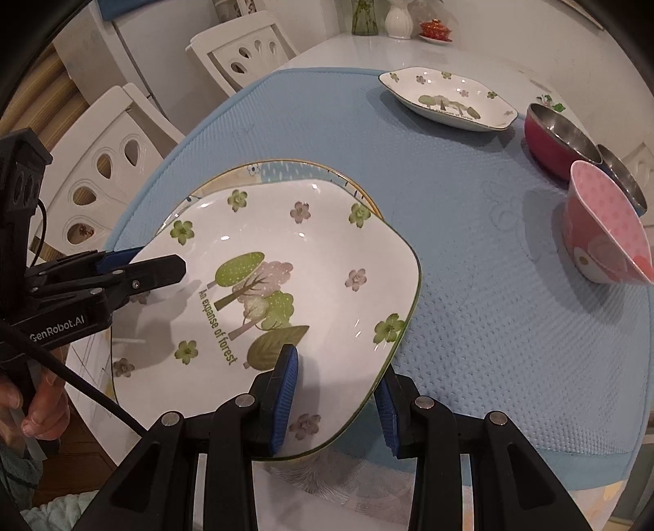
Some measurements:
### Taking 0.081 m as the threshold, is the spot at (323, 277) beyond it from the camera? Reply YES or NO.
YES

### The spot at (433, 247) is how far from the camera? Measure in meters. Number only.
0.170

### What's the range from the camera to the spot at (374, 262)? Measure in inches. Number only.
5.1

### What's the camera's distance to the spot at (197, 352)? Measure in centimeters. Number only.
13.8

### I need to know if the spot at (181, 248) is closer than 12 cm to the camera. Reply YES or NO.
NO

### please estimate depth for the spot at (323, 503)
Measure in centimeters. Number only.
11.3

